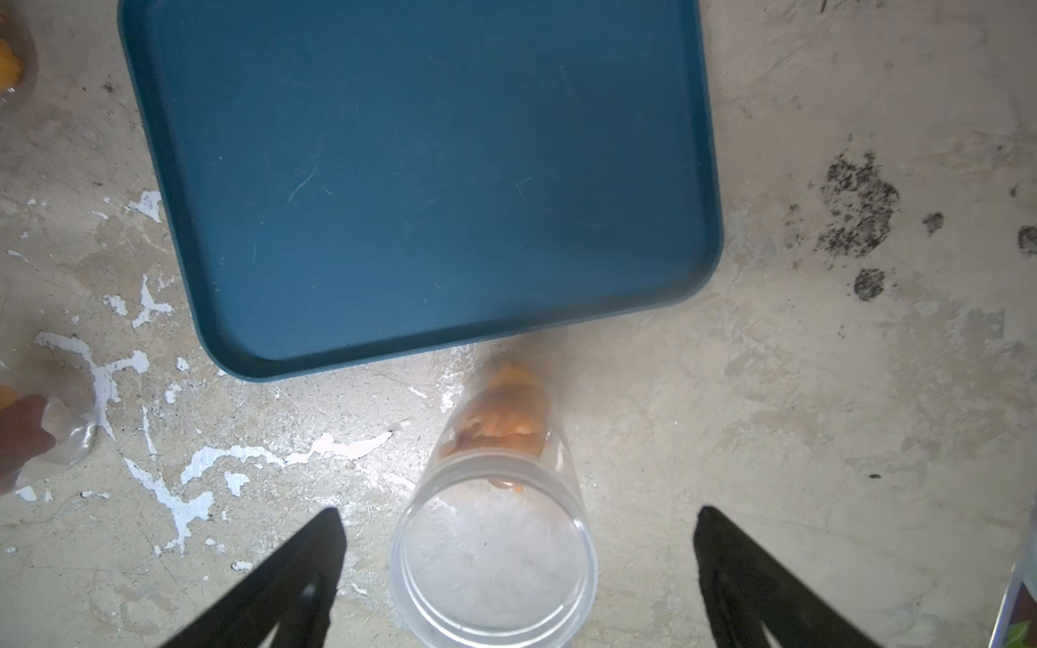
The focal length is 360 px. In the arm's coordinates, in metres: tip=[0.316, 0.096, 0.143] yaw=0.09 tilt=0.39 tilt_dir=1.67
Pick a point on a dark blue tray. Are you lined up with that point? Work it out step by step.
Dark blue tray: pixel (433, 171)
Spot straight below the gripper: (518, 499)
Error right in the image: about -0.051 m
Error up in the image: about 0.123 m
Image right, in the arm's axes = (cos(yaw), sin(yaw)) = (cos(0.09), sin(0.09)) = (0.996, 0.090)
Image up, in the arm's axes = (-sin(yaw), cos(yaw)) = (-0.090, 0.996)
Move = error right * image right + error up * image up = -0.051 * (0.996, 0.090) + 0.123 * (-0.090, 0.996) = (-0.062, 0.118) m
Goal = tip + move = (0.316, 0.096) + (-0.062, 0.118) = (0.254, 0.214) m
Distance to move = sqrt((-0.062)^2 + 0.118^2) = 0.133 m
Lined up (within 0.02 m)? 0.133 >= 0.02, so no
